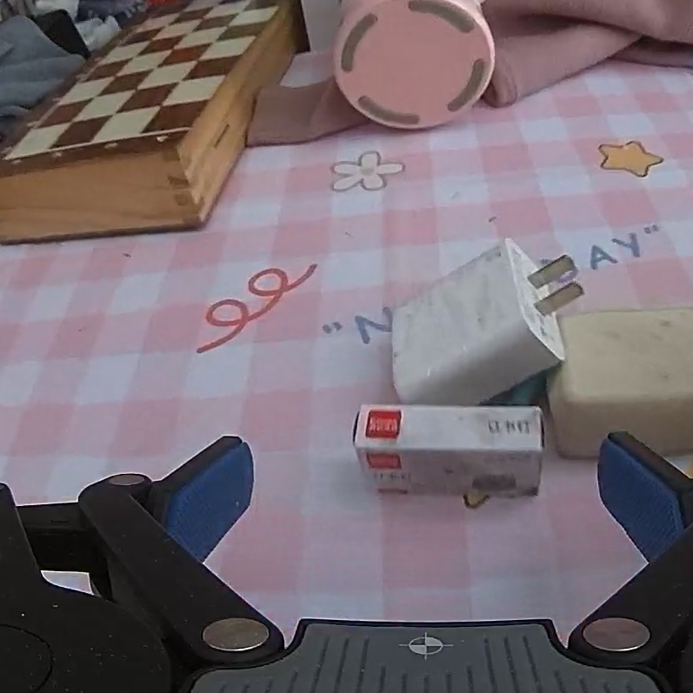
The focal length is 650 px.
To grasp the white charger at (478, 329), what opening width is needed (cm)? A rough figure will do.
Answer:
6 cm
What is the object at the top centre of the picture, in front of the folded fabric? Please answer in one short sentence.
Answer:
It is a pink cylindrical object with its round base facing the camera.
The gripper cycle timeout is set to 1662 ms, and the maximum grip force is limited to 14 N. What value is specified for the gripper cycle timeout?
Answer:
1662 ms
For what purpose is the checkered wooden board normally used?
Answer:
Playing chess or draughts
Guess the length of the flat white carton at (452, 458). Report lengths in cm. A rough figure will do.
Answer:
5 cm
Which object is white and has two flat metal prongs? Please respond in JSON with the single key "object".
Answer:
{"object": "power adapter"}
